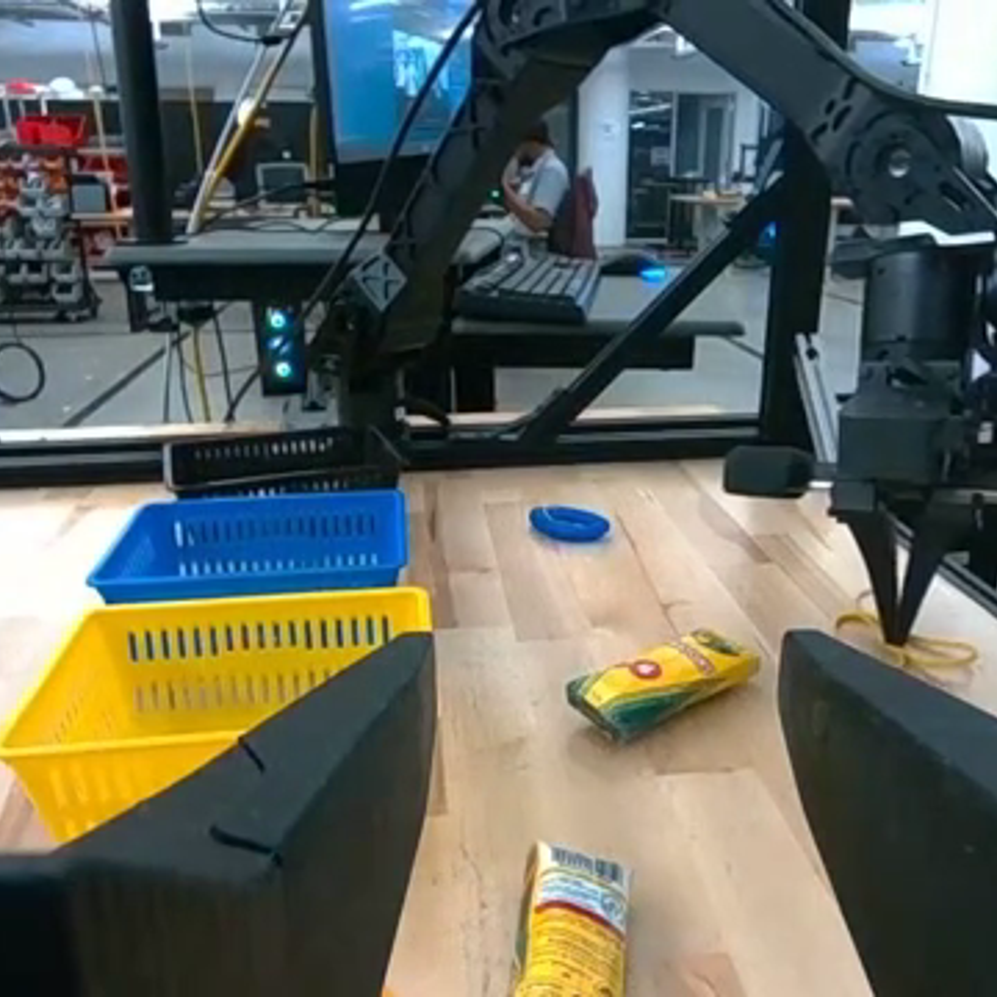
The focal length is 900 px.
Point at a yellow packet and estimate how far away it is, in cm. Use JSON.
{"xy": [577, 884], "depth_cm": 28.7}
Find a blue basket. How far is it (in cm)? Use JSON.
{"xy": [270, 544], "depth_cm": 53.7}
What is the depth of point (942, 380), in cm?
43.2
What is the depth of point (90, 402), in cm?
428.8
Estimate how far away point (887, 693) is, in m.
0.087
